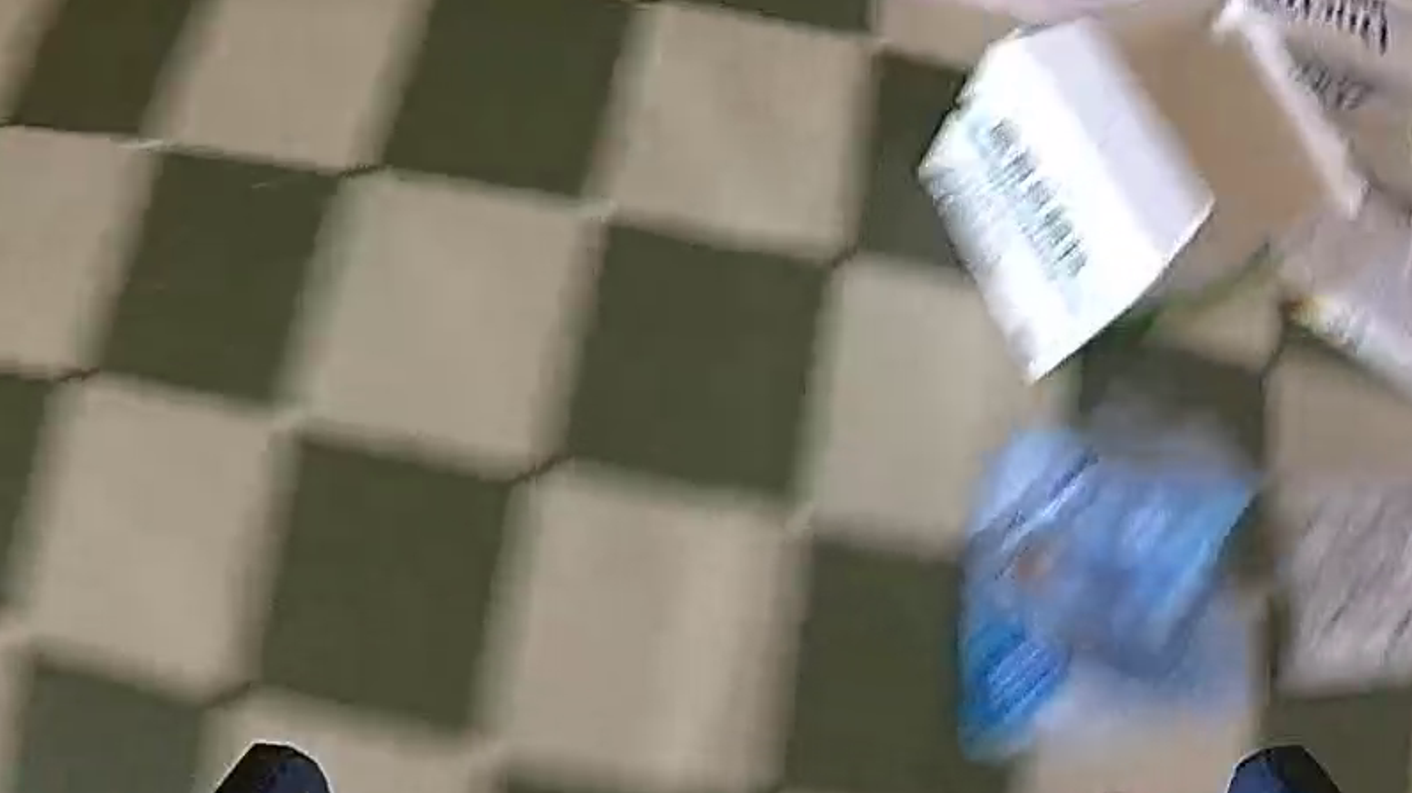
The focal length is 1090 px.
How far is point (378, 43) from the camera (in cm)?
32.0
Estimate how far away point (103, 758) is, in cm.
25.7
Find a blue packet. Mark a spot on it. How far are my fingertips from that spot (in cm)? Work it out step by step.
Where the fingertips would meet: pixel (766, 720), depth ≈ 13.1 cm
Blue packet: pixel (1102, 611), depth ≈ 30.4 cm
Forward = object depth - fingertip depth = 30.4 - 13.1 = 17.3 cm
Right of the fingertips ≈ 9.8 cm
Down from the fingertips ≈ 1.6 cm
Straight-line distance = √(forward² + right² + down²) = √(17.3² + 9.8² + 1.6²) = 19.9 cm
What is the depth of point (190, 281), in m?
0.293
